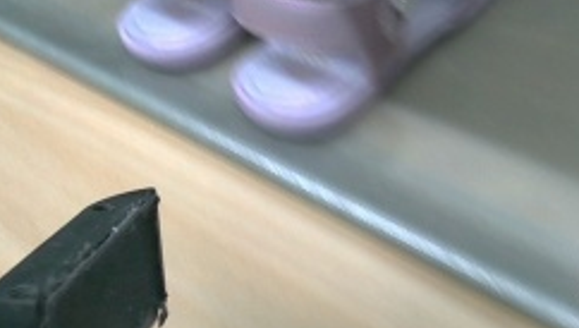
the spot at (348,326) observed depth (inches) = 6.5
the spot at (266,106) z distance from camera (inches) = 8.3
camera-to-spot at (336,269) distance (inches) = 7.0
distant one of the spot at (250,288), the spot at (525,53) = spot at (525,53)
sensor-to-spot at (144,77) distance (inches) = 9.3
